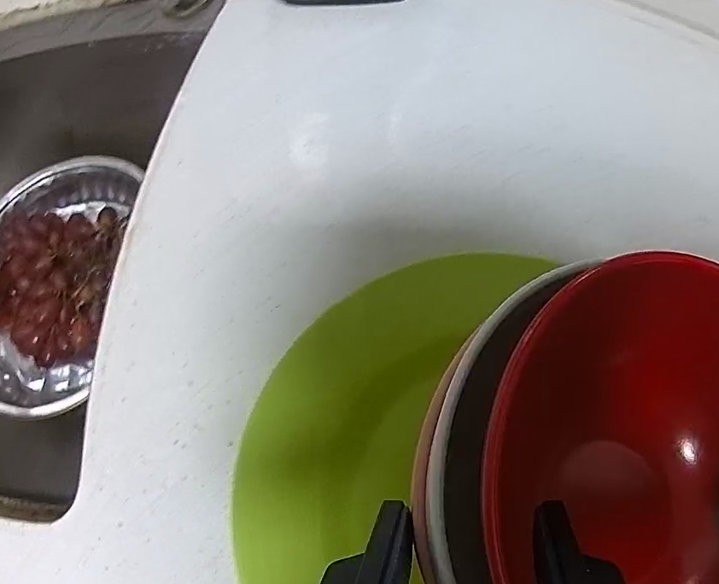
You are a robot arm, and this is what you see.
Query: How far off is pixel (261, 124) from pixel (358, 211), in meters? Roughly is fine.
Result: approx. 0.08 m
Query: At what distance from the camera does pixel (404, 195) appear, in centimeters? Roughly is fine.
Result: approx. 26 cm
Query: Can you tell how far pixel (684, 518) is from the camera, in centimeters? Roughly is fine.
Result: approx. 13 cm
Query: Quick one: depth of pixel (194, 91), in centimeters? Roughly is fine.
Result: approx. 29 cm
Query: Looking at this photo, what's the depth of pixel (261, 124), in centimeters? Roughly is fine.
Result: approx. 27 cm
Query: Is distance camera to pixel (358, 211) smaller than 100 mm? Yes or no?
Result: no
